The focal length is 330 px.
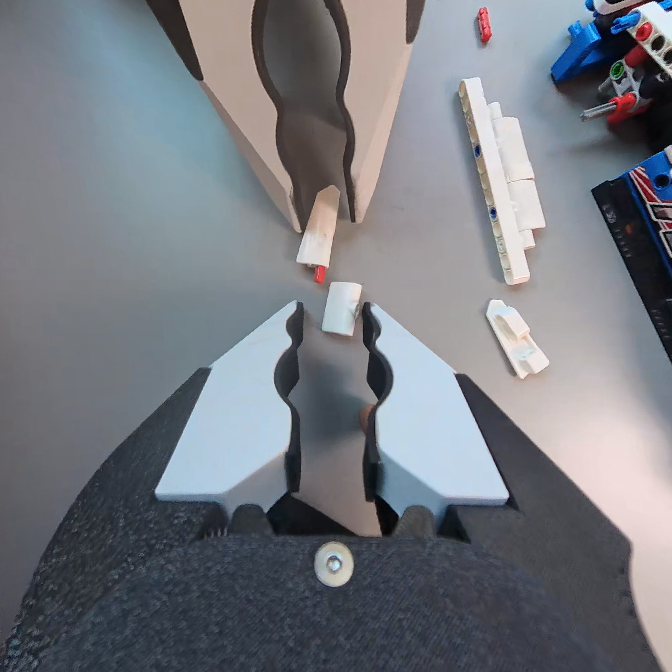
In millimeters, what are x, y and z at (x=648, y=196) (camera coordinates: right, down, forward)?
(145, -65, 151)

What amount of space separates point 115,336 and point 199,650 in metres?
0.145

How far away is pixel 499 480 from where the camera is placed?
0.215 ft

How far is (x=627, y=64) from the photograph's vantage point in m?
0.148

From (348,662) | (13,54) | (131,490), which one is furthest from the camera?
(13,54)

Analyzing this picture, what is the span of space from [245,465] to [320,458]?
0.090 m

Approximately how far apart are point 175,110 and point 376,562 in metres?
0.200

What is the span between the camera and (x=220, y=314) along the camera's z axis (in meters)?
0.154

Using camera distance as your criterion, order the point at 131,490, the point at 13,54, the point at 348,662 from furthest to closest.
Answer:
the point at 13,54 > the point at 131,490 > the point at 348,662

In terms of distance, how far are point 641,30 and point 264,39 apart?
167 millimetres

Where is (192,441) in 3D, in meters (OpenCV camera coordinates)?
(-0.032, 0.024, 0.073)

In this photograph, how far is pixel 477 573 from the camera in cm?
4.9

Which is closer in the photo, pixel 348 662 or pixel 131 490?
pixel 348 662

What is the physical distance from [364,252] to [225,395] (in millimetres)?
102

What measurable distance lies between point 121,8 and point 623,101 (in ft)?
0.797

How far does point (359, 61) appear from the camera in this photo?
0.107 metres

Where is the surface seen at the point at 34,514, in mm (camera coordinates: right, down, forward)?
(-134, 79, 145)

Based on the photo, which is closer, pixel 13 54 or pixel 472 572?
pixel 472 572

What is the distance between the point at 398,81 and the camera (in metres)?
0.113

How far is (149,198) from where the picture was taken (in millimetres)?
156

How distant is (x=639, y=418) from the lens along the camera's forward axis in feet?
0.518

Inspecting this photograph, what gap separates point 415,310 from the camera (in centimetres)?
15.8
